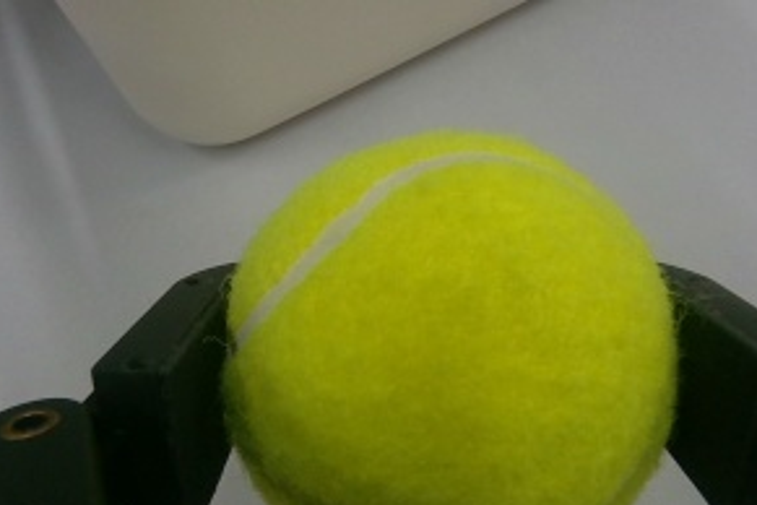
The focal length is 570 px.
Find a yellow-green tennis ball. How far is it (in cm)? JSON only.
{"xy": [448, 365], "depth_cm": 7.1}
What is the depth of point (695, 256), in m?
0.179
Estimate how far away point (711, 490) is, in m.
0.082
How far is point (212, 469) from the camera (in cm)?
8.3
